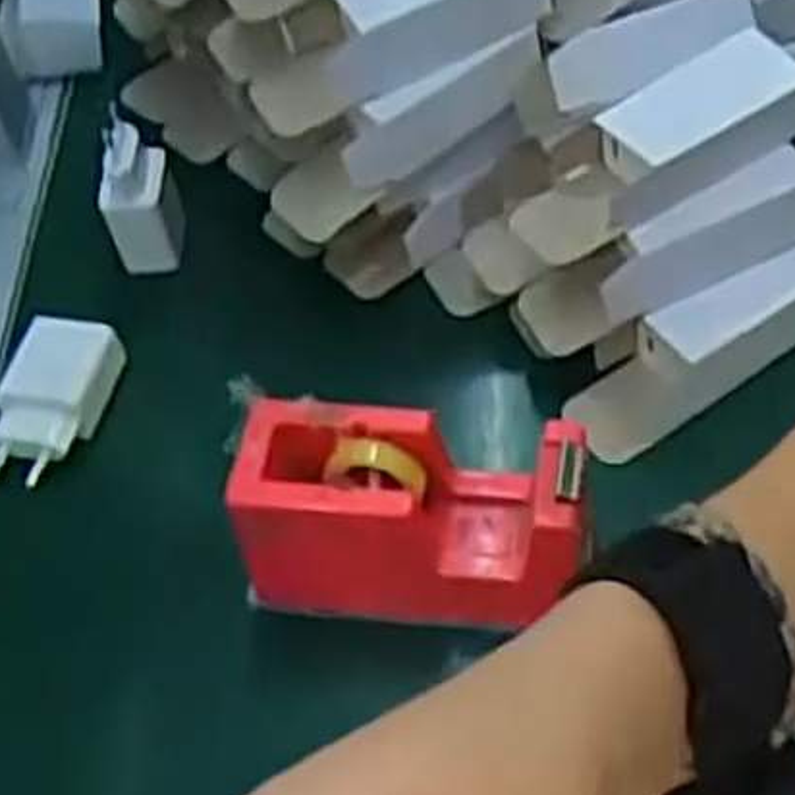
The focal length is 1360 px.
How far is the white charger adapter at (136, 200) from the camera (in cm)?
63.8
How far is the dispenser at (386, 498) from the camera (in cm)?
52.0
